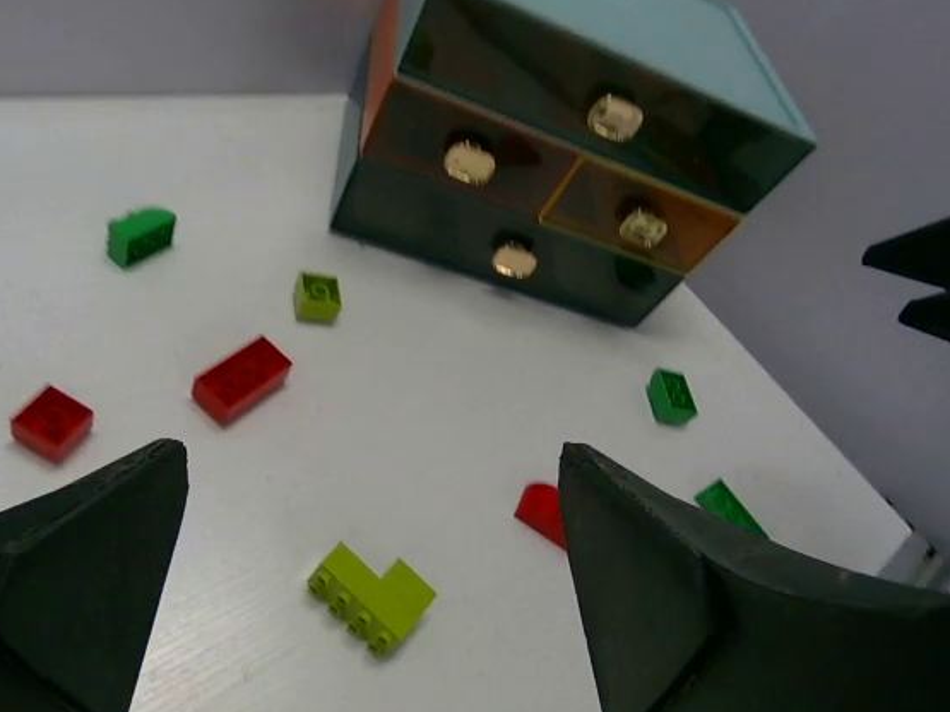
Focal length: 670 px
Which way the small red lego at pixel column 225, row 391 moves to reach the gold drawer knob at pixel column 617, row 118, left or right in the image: right.
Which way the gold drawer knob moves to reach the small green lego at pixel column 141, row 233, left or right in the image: left.
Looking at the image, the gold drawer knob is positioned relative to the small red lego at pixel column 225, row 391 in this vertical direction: up.
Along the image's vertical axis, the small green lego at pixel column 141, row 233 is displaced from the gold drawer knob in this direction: down.
